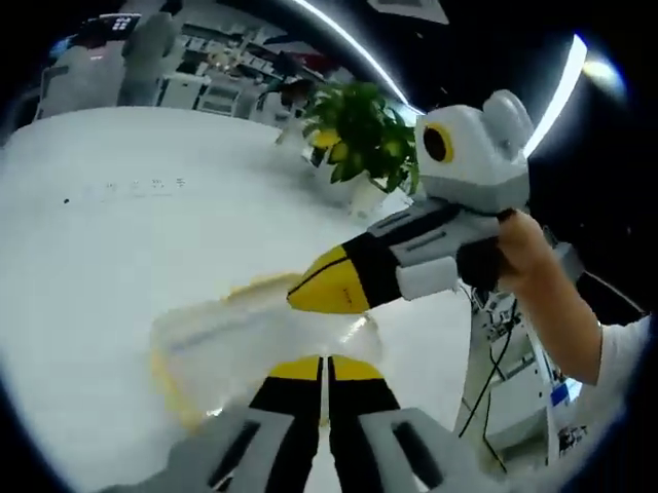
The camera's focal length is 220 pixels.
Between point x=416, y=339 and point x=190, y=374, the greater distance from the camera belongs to point x=416, y=339.
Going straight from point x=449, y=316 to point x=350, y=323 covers 35 centimetres.
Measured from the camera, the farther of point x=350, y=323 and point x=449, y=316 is point x=449, y=316.
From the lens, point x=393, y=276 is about 10 centimetres away.
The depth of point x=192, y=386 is 13 centimetres.
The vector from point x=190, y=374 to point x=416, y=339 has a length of 35 centimetres.
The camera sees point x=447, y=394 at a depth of 27 centimetres.
